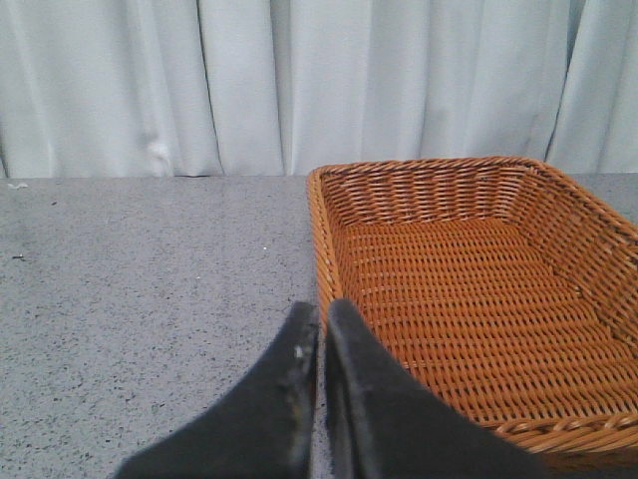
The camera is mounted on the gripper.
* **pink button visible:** no
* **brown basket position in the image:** (419, 175)
